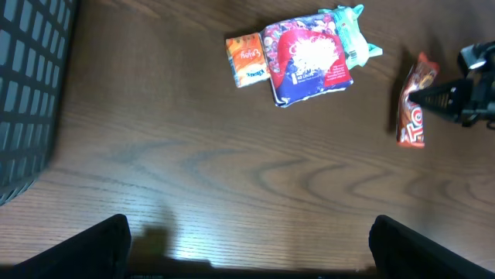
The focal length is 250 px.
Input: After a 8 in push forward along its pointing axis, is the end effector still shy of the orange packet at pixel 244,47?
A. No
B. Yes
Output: B
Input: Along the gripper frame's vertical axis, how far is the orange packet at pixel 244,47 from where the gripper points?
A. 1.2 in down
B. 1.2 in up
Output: B
